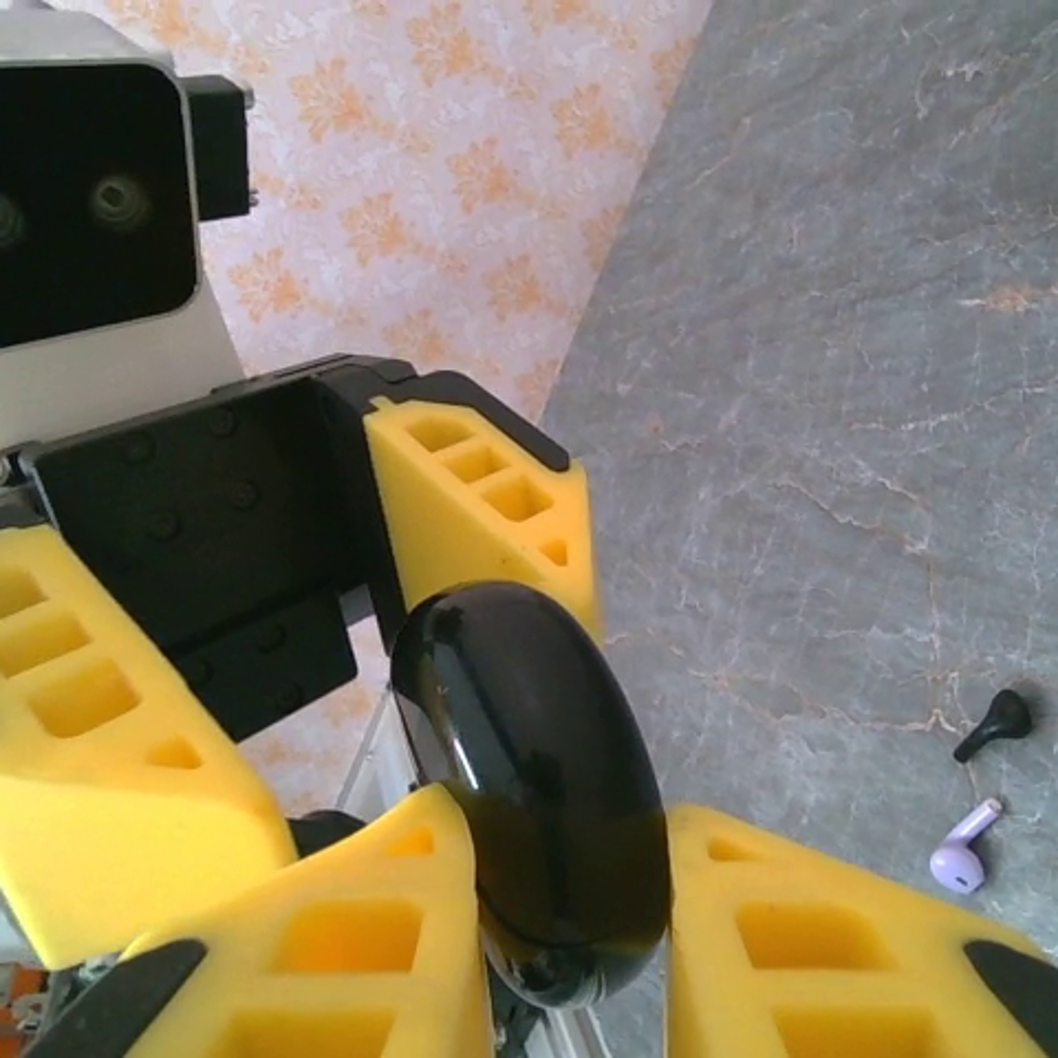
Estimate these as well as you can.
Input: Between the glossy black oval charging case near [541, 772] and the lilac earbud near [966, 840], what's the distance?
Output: About 25.8 centimeters
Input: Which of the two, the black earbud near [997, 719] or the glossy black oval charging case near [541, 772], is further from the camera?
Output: The black earbud
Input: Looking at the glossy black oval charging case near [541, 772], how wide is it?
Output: About 1.9 centimeters
